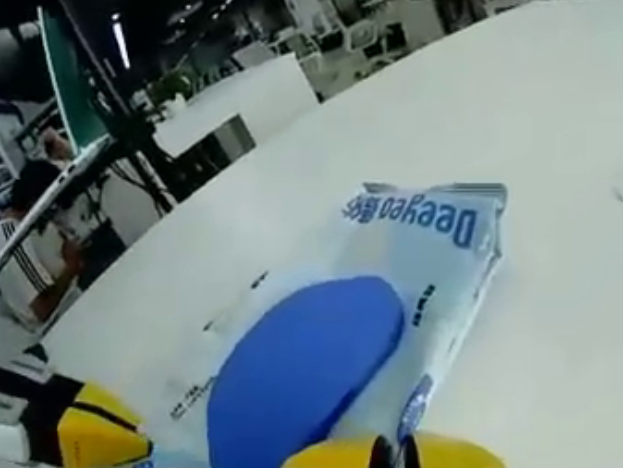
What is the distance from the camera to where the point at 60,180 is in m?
0.50

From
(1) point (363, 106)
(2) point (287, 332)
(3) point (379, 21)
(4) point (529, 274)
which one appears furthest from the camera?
(3) point (379, 21)

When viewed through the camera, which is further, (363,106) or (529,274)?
(363,106)

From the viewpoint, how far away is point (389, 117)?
386 millimetres

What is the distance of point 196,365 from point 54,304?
1.44m

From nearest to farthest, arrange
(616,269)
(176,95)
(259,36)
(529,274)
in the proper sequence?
(616,269) < (529,274) < (176,95) < (259,36)

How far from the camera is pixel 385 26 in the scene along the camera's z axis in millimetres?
3939

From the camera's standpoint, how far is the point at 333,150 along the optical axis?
0.38 metres

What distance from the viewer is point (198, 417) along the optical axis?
187 mm

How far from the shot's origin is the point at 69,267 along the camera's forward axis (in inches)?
57.15

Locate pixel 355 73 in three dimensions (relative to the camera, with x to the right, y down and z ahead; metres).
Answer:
(0.427, -1.763, 4.041)

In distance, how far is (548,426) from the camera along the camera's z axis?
0.10 meters

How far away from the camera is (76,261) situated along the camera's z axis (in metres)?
1.50

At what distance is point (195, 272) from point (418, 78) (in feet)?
1.14

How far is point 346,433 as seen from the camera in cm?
13.1

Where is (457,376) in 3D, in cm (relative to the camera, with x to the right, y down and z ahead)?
(5.4, 5.4, 13.5)

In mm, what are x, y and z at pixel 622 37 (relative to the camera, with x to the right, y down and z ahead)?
(341, -241, 307)

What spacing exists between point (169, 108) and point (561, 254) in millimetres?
2925

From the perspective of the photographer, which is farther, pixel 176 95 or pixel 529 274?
pixel 176 95

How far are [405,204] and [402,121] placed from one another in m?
0.21

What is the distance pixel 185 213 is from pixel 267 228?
0.675ft

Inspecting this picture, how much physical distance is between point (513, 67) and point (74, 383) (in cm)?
47.2
